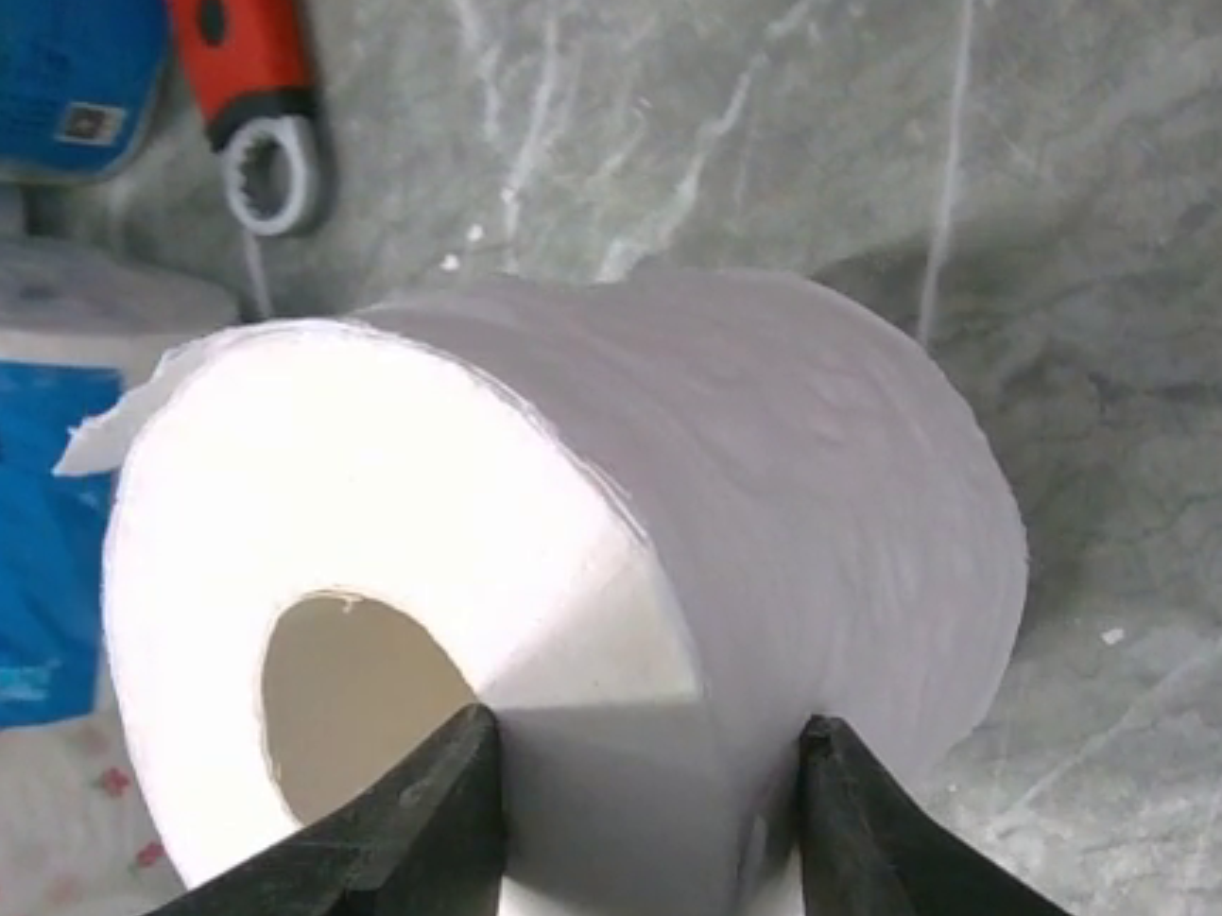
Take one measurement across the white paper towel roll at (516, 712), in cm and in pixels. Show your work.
Real size ≈ 14.0 cm
Opposite edges: (141, 787), (1018, 614)
Size in pixels = √((1018 - 141)² + (787 - 614)²) = 894 px
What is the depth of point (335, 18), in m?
0.308
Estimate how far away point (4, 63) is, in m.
0.305
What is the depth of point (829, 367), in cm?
18.1
